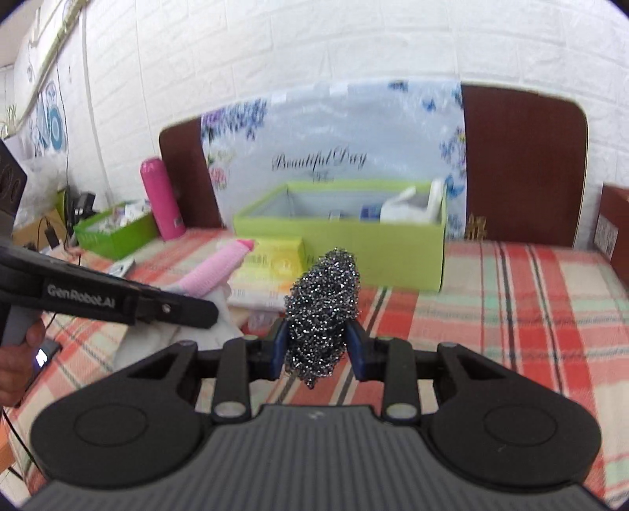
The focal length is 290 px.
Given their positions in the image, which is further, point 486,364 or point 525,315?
point 525,315

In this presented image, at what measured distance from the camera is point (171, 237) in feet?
2.10

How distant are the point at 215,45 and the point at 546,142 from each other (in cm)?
61.8

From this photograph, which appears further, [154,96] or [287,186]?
[154,96]

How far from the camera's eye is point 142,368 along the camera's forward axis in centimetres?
6.9

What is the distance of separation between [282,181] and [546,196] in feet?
1.50

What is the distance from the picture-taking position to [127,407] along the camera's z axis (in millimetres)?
48

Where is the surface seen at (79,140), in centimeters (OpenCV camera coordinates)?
(-90.2, -43.4, 78.5)

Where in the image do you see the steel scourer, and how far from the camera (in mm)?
(322, 307), 137 mm

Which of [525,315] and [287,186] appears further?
[287,186]

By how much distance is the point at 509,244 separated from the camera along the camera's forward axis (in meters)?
0.39

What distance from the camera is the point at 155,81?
0.55 metres

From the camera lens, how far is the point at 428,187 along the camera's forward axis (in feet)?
1.36

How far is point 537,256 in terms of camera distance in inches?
13.31

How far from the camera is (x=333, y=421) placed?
0.175 ft

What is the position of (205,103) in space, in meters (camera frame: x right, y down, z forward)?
(-0.233, -0.320, 0.530)

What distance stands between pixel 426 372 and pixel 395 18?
0.48 metres

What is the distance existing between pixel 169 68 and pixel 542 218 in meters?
0.81
